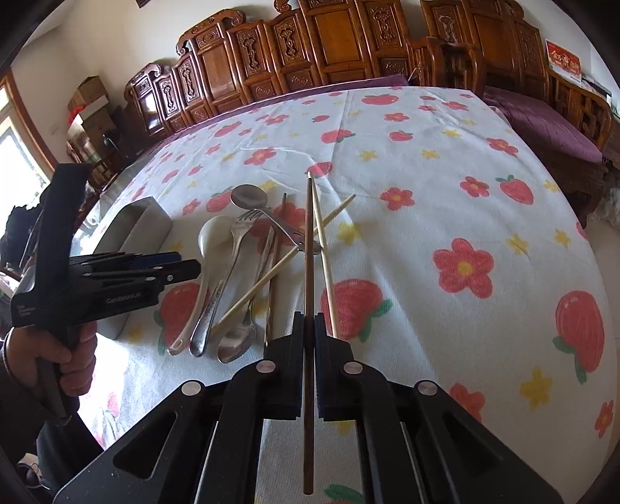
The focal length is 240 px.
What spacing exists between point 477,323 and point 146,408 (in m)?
0.297

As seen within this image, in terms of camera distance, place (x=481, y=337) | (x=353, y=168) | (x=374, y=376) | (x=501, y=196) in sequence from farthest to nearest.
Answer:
1. (x=353, y=168)
2. (x=501, y=196)
3. (x=481, y=337)
4. (x=374, y=376)

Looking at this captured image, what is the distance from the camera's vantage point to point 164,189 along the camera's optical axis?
16.74 inches

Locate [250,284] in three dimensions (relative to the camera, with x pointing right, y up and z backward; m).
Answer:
(-0.053, -0.021, -0.212)

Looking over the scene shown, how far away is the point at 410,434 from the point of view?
0.195 feet

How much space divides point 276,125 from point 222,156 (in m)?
0.129

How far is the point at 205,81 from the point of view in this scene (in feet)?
3.450

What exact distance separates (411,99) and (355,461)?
1.854 feet

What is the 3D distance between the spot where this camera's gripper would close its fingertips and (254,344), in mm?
70

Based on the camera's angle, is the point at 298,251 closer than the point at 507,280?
No

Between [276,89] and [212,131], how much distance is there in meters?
0.728

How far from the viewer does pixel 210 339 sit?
0.616ft

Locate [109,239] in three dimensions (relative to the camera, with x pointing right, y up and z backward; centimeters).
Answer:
(-33.6, 3.8, -29.9)

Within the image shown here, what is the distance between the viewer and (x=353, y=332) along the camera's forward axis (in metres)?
0.162

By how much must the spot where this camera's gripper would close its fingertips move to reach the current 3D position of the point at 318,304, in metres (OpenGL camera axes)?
(0.006, 0.003, -0.053)

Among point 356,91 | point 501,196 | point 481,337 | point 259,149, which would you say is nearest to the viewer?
point 481,337

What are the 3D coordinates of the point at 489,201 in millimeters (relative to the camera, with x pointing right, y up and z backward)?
(187, 63, -189)

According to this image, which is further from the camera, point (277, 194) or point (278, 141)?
point (278, 141)

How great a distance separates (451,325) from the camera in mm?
142

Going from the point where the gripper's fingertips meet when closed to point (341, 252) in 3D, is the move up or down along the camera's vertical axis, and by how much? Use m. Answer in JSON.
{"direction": "up", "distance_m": 0.044}

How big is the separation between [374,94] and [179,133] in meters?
1.422

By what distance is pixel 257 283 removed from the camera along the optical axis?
20.0 centimetres

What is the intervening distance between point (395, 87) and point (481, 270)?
0.532m

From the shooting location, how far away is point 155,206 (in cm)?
28.4

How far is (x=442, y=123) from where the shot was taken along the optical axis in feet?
0.969

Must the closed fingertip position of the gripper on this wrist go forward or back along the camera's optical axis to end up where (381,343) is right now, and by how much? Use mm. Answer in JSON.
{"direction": "forward", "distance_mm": 22}

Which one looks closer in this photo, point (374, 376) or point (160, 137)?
point (374, 376)
